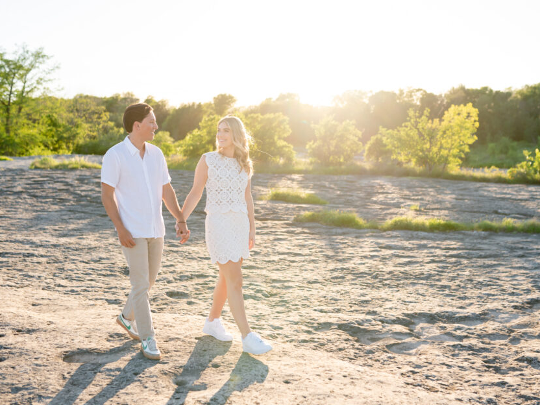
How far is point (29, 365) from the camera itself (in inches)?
112

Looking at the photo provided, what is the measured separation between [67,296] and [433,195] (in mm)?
11723

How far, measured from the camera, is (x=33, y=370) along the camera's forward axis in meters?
2.79

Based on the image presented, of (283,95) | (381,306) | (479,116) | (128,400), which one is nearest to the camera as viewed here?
(128,400)

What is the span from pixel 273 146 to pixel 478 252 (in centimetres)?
1530

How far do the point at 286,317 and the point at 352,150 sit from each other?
62.2 ft

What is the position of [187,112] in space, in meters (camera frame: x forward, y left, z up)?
(44.37, 8.32, 9.14)

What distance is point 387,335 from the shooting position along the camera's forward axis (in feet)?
12.8

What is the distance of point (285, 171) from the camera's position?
20059 mm

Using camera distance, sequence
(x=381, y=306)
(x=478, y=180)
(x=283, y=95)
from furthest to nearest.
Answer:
(x=283, y=95)
(x=478, y=180)
(x=381, y=306)

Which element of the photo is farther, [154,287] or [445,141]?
[445,141]

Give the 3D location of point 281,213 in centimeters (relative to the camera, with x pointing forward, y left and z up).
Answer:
(1034, -27, -25)

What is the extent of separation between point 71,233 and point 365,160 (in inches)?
923

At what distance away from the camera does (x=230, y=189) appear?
127 inches

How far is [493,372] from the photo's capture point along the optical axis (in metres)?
3.20

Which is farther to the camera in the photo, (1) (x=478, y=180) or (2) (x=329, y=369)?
(1) (x=478, y=180)

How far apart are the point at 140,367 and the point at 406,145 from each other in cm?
1920

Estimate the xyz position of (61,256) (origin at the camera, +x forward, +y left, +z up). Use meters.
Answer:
(6.19, 2.91, -0.75)

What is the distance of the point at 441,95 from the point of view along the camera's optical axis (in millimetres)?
51093

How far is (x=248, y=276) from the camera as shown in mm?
5695

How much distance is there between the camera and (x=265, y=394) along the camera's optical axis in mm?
2626

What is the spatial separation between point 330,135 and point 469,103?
674 cm

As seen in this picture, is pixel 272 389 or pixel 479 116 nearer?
pixel 272 389
